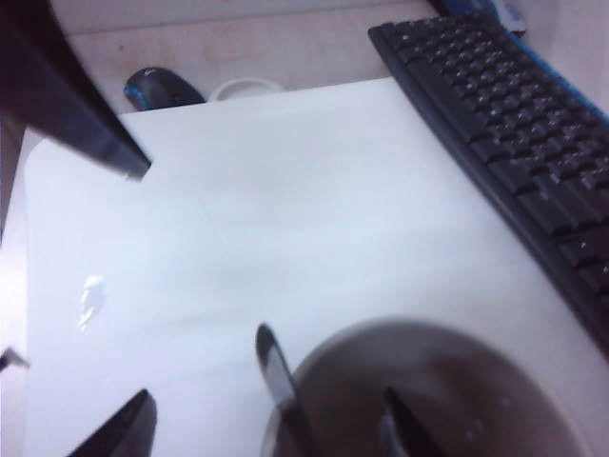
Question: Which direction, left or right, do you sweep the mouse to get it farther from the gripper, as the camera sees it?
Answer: left

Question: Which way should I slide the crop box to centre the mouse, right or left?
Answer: left

